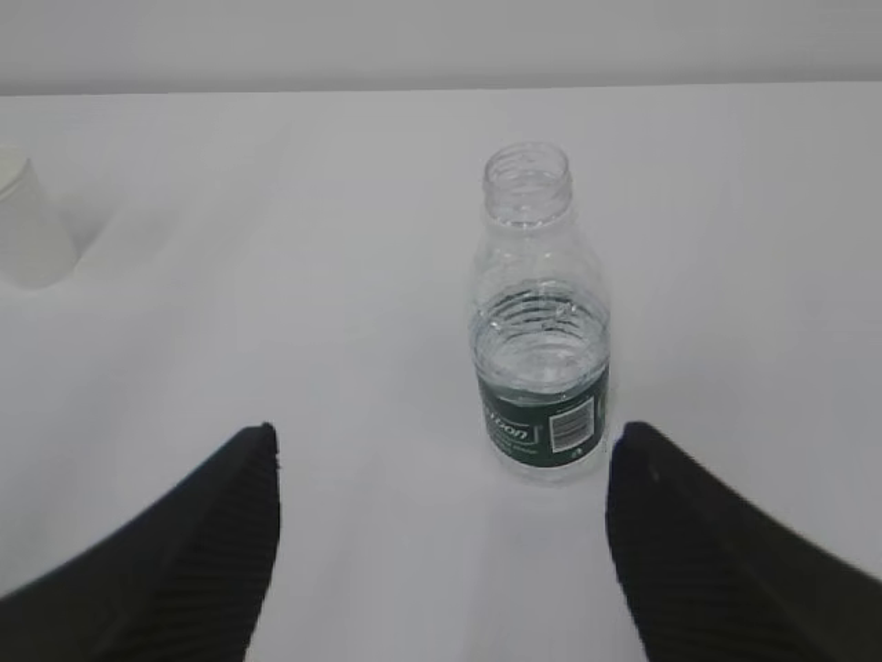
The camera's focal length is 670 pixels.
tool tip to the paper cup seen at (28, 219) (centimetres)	43.7
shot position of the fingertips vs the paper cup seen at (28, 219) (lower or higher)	lower
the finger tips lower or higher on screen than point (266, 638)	higher
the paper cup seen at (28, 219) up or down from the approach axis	down
